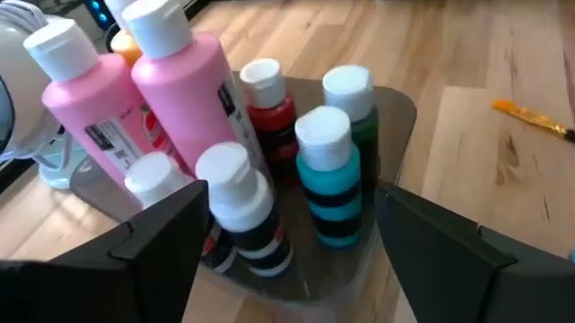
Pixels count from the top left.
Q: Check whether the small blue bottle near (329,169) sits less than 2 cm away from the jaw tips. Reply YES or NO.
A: NO
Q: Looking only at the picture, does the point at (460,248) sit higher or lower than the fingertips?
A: lower
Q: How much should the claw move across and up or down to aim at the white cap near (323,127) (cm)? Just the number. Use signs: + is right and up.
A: (1.8, 1.1)
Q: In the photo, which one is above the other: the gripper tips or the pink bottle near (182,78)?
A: the pink bottle near (182,78)
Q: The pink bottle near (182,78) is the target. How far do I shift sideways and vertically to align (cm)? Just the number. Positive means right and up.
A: (-4.9, 3.3)
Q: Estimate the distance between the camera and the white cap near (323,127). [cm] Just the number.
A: 15.3
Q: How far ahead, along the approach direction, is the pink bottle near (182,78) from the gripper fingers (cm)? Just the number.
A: 5.9
